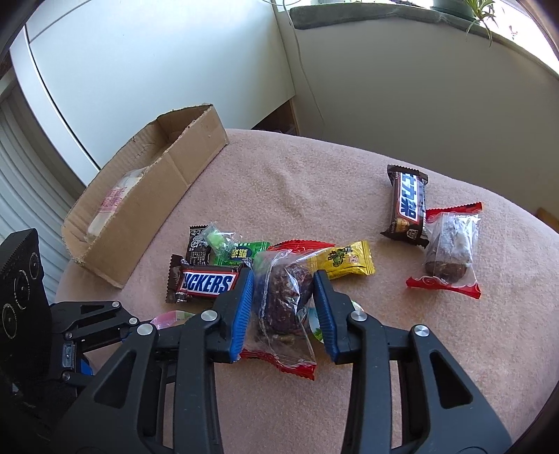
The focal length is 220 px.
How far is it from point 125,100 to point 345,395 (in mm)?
502

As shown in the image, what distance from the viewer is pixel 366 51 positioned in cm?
40.2

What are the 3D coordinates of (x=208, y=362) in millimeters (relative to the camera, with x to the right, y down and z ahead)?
(-23, 46, 55)

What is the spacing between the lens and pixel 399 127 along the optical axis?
1.694 ft

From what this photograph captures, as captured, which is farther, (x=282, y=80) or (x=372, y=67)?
(x=282, y=80)

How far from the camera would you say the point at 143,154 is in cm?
31.9

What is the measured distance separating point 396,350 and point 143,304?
207mm

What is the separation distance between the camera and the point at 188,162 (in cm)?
23.6

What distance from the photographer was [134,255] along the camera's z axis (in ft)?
0.628

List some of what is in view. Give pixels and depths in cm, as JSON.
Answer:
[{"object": "pink cloth", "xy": [314, 181], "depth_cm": 20.8}, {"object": "cardboard box", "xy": [146, 206], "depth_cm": 19.5}, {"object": "yellow candy", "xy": [344, 262], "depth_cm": 14.3}]

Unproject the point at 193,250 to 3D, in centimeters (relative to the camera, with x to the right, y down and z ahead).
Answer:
(-7.8, 2.7, 18.0)

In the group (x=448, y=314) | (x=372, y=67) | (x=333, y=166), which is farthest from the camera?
(x=372, y=67)

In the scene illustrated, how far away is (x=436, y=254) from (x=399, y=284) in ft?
0.115

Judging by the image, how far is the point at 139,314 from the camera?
6.24 inches

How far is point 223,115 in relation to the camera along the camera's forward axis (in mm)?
487

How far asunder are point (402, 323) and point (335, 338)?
8.1cm

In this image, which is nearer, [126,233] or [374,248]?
[374,248]

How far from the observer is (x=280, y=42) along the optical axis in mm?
506
